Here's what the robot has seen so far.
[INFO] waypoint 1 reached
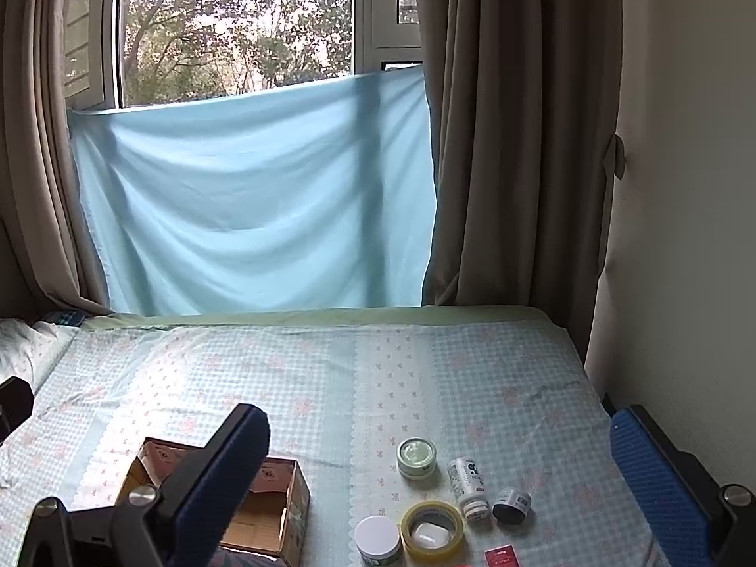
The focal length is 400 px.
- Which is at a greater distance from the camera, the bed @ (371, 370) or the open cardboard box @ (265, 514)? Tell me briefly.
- The bed, it's more distant.
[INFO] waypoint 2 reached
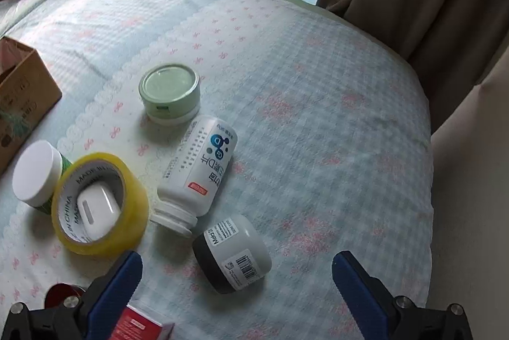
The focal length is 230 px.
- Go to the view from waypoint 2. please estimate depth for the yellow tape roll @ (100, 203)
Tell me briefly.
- 18.9 centimetres.
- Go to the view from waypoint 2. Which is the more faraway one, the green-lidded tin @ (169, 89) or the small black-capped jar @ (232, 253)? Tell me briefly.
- The green-lidded tin, by depth.
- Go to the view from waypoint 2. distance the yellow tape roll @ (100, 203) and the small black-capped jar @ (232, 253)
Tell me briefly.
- I get 13.7 centimetres.
